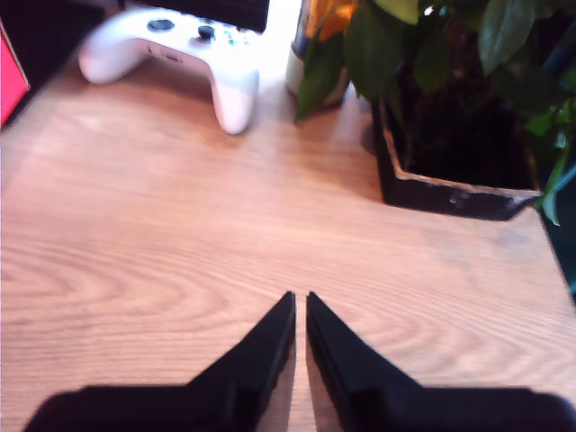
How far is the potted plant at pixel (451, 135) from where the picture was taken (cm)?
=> 38.2 centimeters.
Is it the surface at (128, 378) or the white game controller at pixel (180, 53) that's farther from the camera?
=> The white game controller at pixel (180, 53).
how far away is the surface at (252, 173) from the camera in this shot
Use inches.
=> 13.5 inches.
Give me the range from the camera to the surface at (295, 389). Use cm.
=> 24.6 centimeters.
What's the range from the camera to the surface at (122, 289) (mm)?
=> 265 millimeters.
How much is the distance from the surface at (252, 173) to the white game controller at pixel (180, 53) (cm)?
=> 11.8 centimeters.
